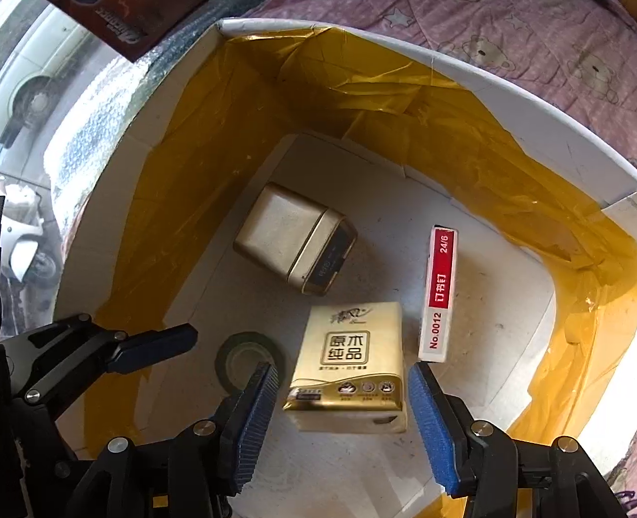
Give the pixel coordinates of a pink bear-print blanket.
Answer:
(591, 35)

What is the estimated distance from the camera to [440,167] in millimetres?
156

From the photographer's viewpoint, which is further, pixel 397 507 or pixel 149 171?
pixel 397 507

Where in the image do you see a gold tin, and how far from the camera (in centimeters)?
(289, 234), 17.0 centimeters

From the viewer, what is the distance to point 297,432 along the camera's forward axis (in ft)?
0.661

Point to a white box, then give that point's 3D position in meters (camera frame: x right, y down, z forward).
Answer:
(541, 124), at (0.073, -0.048, 0.075)

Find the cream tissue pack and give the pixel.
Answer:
(348, 352)

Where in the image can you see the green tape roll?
(250, 340)

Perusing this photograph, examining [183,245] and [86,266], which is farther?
[183,245]

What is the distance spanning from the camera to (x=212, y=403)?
213 millimetres

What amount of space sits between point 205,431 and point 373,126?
0.523 feet

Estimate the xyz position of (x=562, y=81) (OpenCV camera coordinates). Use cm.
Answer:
(21.4, -17.1, 17.5)

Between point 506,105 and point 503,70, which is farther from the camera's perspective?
point 503,70

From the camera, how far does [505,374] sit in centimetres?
16.5

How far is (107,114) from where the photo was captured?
31.5 cm

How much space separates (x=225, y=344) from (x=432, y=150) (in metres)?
0.189

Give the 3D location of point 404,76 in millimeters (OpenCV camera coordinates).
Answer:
(31, -71, 100)

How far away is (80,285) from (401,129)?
0.189 metres

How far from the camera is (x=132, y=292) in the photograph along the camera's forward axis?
17.1 cm

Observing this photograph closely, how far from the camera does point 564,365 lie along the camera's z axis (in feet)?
0.355

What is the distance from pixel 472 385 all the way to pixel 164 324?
22.7cm

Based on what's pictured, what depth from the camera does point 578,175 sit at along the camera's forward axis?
0.079m
